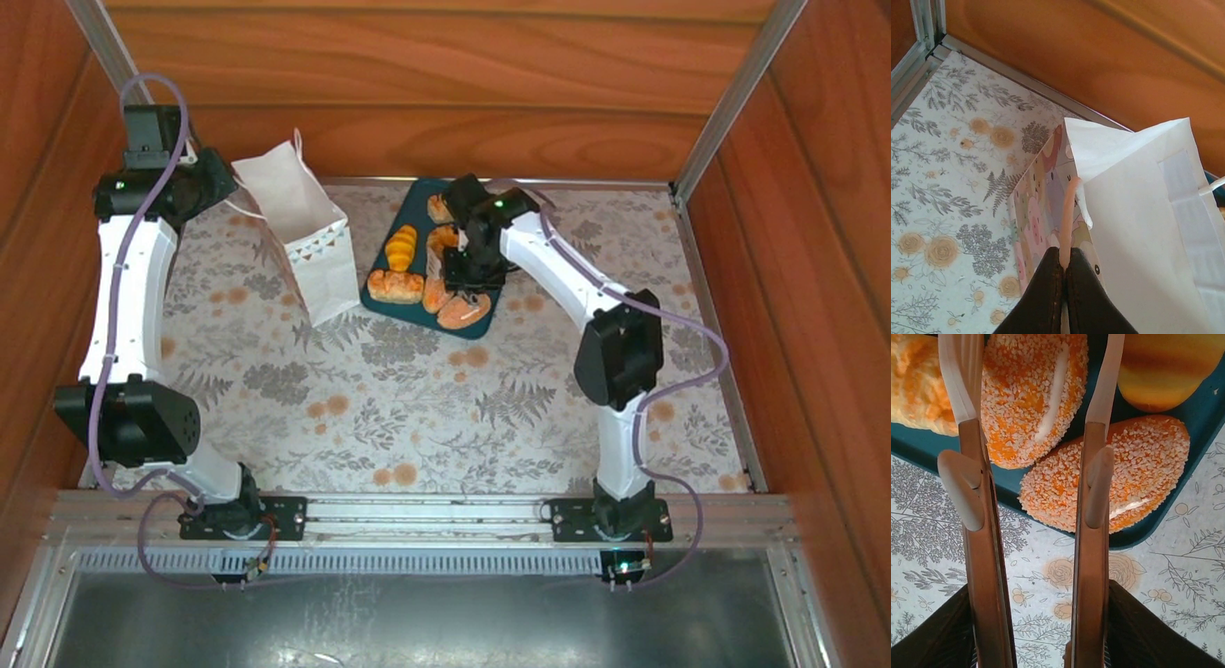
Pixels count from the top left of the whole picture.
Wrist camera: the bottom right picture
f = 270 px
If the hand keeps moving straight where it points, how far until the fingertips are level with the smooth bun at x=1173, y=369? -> around 8.6 cm
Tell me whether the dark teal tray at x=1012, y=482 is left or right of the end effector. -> left
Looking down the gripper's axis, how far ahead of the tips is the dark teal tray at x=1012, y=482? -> around 13.0 cm
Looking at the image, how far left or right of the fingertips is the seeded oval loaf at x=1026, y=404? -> left by 0.7 cm
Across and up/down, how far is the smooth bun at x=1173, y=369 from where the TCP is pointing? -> right by 7.0 cm / up by 7.1 cm
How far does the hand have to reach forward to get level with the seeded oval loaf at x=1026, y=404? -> around 8.3 cm
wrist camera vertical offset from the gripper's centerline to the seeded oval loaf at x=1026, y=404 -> up by 5.4 cm
